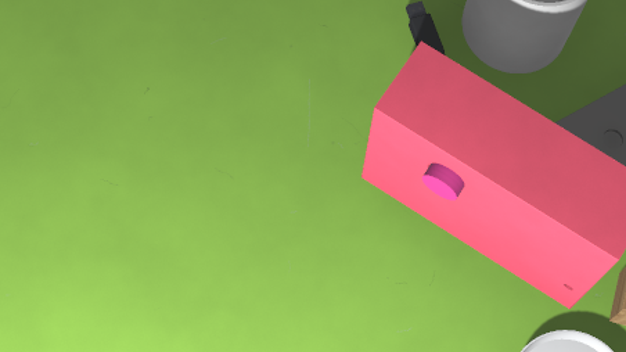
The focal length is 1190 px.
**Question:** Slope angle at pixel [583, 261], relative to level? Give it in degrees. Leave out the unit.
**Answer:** 90

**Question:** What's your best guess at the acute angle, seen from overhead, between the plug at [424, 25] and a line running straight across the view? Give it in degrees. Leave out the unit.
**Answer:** 72

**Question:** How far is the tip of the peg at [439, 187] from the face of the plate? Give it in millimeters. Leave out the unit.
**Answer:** 9

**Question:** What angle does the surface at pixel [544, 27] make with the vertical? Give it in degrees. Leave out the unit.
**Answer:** 0

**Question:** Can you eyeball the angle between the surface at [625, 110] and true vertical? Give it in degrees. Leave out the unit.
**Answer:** 90

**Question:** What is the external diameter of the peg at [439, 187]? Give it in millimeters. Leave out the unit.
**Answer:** 24

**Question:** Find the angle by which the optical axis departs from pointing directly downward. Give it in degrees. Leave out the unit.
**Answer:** 19

